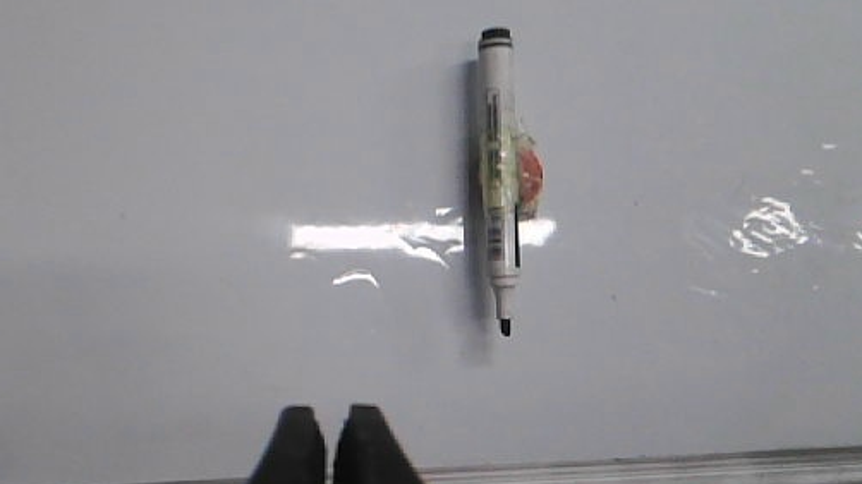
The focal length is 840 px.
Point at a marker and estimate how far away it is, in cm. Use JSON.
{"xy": [498, 175], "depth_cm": 36.6}
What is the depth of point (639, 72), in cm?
40.0
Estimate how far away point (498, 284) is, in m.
0.365
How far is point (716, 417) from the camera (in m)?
0.397
